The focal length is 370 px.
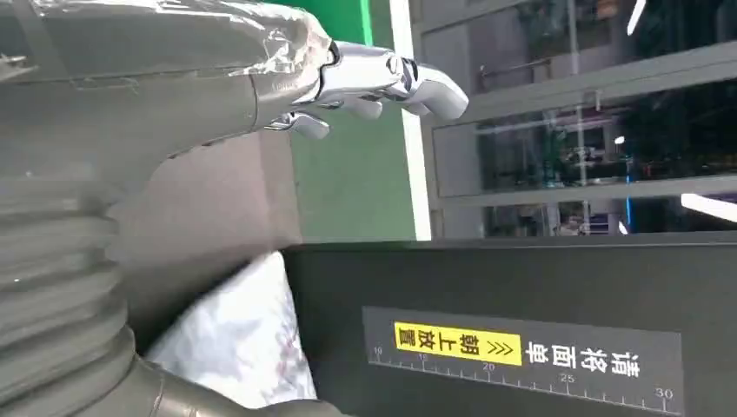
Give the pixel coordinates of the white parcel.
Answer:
(240,342)

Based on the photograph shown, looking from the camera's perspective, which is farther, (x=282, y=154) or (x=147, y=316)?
(x=282, y=154)

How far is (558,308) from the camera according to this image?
0.231 m

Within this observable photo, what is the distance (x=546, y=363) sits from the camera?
0.237m

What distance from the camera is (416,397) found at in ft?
0.927

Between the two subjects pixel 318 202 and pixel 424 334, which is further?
pixel 318 202

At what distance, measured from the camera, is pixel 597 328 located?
0.730ft

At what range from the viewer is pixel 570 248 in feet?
0.742

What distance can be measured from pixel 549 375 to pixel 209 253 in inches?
9.94

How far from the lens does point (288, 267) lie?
333 millimetres

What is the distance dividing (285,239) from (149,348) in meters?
0.147

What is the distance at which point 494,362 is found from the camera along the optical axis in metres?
0.252

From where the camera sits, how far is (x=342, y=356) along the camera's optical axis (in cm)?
31.3

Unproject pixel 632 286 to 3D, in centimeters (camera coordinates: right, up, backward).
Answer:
(14.8, -4.4, -21.3)

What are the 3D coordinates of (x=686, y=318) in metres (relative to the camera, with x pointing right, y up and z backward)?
(0.172, -0.060, -0.203)

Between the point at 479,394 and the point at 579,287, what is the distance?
10.3cm

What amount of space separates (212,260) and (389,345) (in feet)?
0.498
